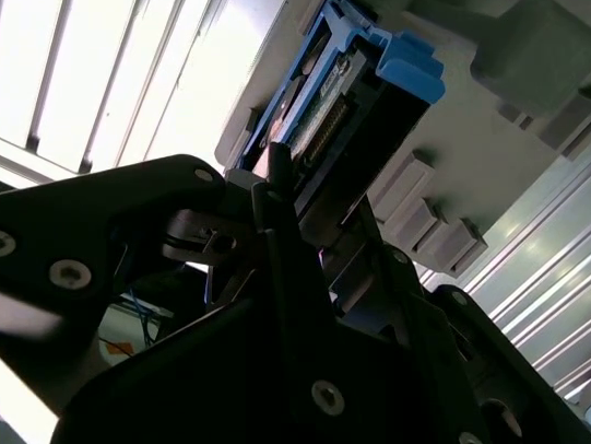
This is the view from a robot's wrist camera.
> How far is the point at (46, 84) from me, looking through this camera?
28.4 cm
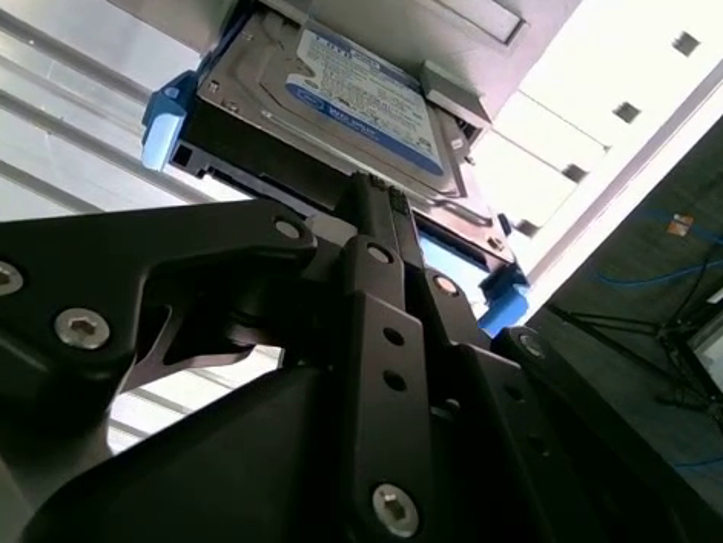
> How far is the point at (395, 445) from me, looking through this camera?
7.4 cm
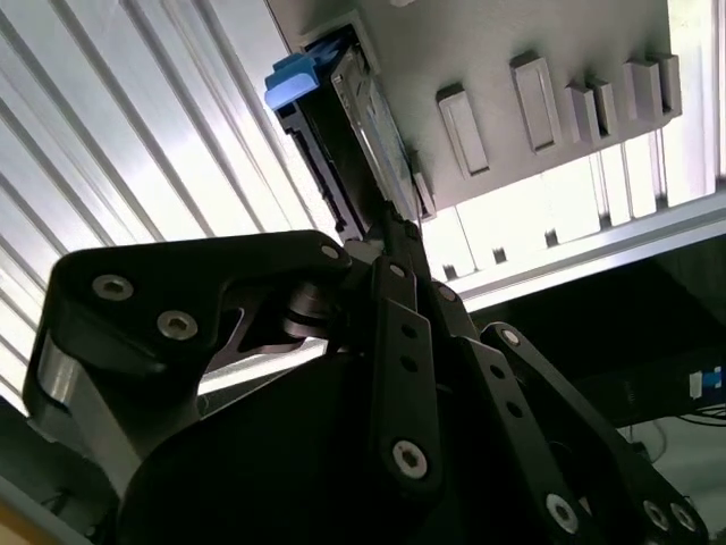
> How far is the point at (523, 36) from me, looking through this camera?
26.1 cm
